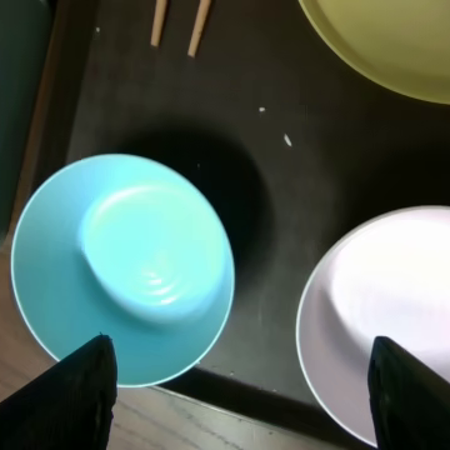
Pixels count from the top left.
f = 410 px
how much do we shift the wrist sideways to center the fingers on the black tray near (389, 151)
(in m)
right: 0.082 metres

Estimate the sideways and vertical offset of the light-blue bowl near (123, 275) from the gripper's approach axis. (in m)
left: 0.072 metres, then down: 0.063 metres

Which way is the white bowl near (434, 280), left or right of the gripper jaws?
right

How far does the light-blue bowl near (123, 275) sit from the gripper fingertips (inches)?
about 6.8 inches

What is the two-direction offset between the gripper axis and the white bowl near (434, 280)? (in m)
right: 0.108 metres, then down: 0.051 metres

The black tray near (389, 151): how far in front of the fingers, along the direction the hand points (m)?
about 0.148 metres

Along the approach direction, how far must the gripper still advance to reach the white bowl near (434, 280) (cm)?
about 11.9 centimetres

